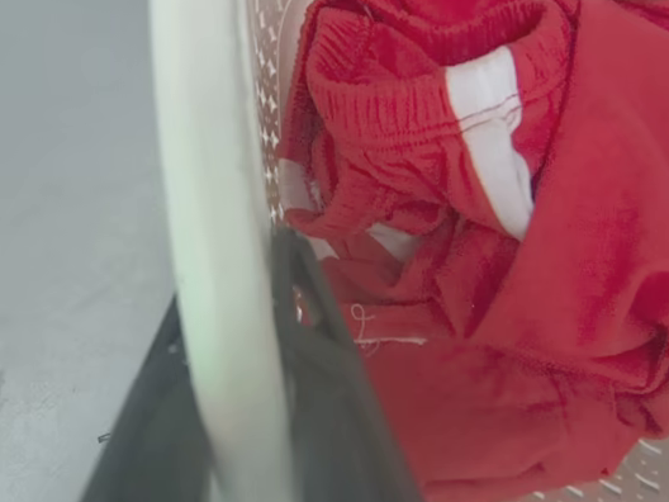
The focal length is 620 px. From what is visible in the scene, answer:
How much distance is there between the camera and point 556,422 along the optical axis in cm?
20.2

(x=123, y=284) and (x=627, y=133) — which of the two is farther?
(x=123, y=284)

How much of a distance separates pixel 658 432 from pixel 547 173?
98 millimetres

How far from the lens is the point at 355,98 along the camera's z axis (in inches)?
6.97

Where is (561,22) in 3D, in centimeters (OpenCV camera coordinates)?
(6.9, -7.0, 19.2)

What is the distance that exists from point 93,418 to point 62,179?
94 mm

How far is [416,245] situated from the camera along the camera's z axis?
8.60 inches

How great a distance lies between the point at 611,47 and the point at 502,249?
0.221ft

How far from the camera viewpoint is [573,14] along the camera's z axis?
0.658 feet

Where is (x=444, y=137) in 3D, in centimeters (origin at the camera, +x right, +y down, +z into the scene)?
(3.0, -3.1, 17.2)

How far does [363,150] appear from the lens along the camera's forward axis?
0.603ft

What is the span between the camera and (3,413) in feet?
0.77

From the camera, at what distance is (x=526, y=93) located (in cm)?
17.5

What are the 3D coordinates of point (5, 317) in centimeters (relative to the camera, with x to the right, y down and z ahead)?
(-12.7, 2.6, 23.1)

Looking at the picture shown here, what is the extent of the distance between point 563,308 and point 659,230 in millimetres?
32

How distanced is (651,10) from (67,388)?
249mm

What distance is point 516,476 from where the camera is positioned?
0.20m

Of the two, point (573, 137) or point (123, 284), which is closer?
point (573, 137)

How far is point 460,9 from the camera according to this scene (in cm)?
22.0

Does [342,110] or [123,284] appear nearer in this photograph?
[342,110]

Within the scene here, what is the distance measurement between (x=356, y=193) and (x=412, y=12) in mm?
76
